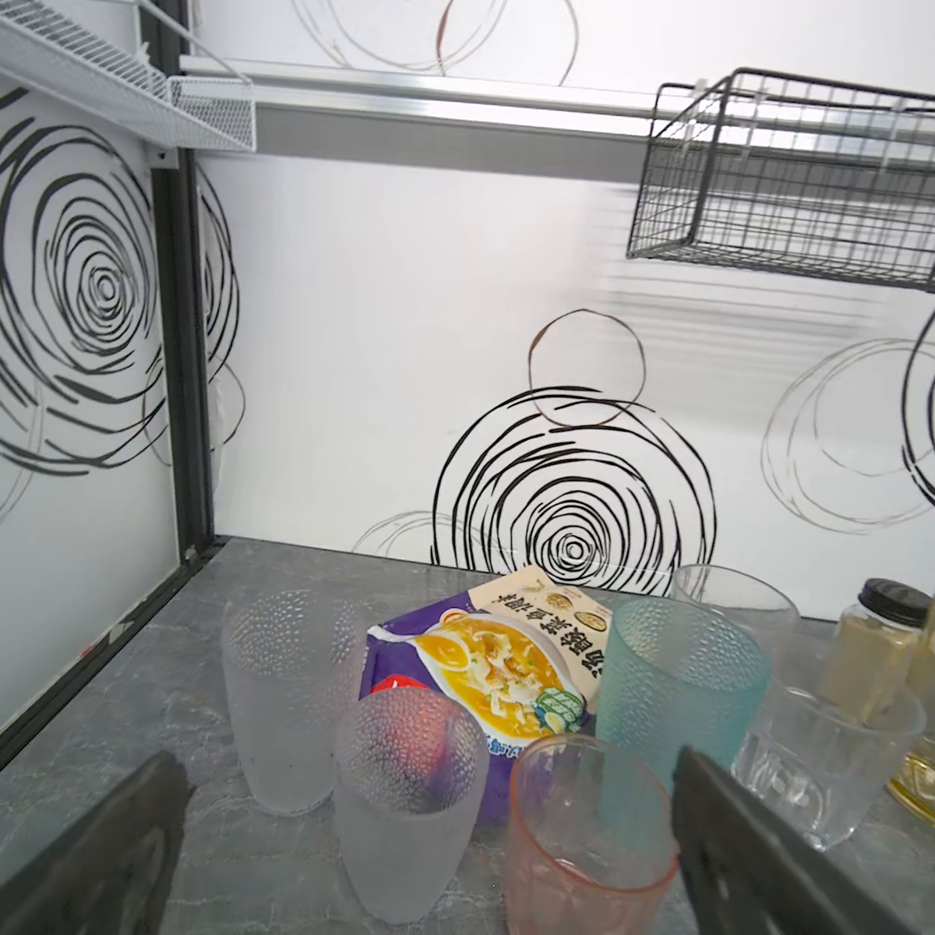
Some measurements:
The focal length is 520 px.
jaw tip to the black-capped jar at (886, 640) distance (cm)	43.3
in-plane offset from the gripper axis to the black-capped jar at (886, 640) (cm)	right 32.8, down 17.8
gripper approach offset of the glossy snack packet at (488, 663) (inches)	9.3
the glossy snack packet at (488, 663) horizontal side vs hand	right
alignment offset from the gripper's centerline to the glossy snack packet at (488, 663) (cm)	right 4.8, down 21.2
